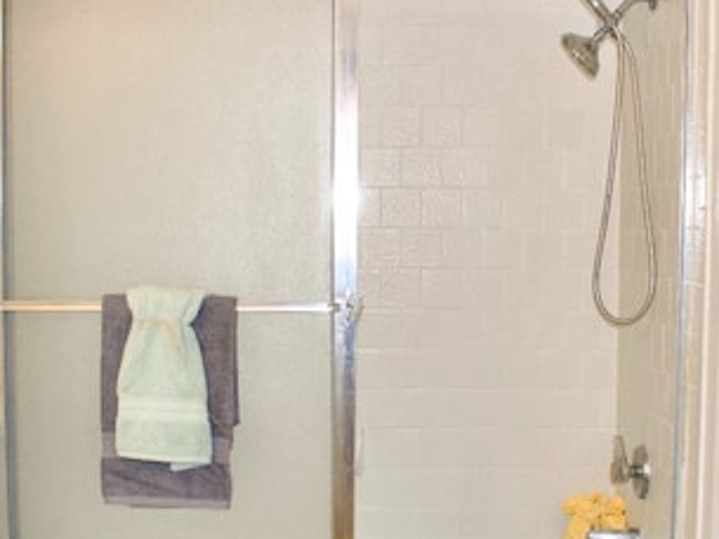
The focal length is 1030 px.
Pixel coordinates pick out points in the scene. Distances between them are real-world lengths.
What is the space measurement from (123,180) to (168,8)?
0.41 meters

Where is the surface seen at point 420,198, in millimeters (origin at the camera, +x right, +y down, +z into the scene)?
(193, -220, 3204)

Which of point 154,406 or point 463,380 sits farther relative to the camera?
point 463,380

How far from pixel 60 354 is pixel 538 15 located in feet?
5.78

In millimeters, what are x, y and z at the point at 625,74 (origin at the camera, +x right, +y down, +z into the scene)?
(786, -576, 3004)

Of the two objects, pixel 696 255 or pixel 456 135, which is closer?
pixel 696 255

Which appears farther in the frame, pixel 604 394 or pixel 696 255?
pixel 604 394

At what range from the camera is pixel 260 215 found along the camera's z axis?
240 cm

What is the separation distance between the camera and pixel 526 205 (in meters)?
3.20

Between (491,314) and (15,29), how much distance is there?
1.62 metres

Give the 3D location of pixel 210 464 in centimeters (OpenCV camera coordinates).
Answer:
(-34, 45, 238)

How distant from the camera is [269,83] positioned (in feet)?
7.83

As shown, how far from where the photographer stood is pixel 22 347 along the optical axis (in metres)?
2.44

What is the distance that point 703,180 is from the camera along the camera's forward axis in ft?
7.33

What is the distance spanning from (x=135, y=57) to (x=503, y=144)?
4.09ft

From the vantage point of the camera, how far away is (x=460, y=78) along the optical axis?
10.5 ft

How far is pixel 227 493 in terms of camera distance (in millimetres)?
2396

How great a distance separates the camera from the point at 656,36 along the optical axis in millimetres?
2640

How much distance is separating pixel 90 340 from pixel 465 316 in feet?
4.09

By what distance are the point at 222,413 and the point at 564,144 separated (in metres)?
1.45

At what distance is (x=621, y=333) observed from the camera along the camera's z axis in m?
3.13
